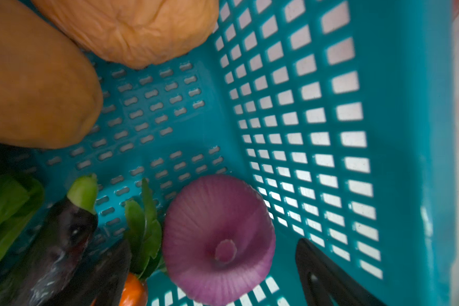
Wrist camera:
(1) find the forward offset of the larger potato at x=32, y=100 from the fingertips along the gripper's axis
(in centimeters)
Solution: 1.1 centimeters
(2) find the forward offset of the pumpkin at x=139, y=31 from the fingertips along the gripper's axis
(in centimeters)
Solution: 2.6 centimeters
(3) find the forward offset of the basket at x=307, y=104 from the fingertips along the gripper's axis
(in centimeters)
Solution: 1.9 centimeters
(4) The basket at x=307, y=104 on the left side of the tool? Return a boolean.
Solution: false
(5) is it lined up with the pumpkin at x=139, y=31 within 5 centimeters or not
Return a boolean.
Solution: false
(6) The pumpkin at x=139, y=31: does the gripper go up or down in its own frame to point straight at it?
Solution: up
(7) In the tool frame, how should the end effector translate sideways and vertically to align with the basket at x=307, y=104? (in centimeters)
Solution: 4.5 centimeters to the right, 6.9 centimeters up
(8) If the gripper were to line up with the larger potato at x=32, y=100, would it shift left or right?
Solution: left
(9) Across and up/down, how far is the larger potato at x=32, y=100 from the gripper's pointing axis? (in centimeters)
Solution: 7.1 centimeters to the left, 7.3 centimeters up
